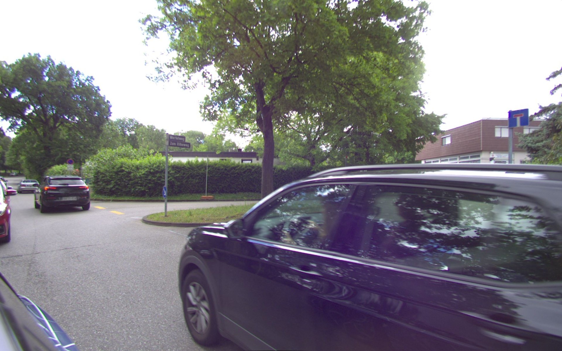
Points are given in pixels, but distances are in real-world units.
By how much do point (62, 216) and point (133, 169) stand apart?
8.99 meters

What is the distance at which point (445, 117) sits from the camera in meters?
28.7

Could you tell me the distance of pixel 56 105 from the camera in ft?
134

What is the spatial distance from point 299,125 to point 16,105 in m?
43.6

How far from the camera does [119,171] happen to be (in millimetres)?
20437

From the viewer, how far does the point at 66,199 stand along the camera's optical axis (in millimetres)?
12020

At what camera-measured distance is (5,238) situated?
6780 millimetres

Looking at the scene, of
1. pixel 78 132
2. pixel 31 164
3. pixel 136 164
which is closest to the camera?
pixel 136 164

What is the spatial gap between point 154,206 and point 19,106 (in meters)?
37.7

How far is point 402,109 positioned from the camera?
22129 millimetres

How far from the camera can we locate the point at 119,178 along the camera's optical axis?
20.6 meters

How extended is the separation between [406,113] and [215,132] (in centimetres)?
1771

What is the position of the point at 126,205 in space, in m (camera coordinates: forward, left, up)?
(16.44, 8.44, -1.72)

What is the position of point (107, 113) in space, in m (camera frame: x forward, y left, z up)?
(45.36, 26.26, 9.15)

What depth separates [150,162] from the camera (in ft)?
66.8

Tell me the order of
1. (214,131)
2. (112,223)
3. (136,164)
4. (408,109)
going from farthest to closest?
(214,131), (408,109), (136,164), (112,223)

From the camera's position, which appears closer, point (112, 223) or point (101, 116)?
point (112, 223)

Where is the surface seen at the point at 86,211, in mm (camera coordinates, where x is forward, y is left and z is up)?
(13366, 8689, -1653)

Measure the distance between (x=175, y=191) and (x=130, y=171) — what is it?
325 centimetres

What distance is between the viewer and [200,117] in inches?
686

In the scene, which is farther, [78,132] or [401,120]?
[78,132]

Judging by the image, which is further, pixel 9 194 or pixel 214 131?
pixel 214 131

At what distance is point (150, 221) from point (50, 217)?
5.07 m
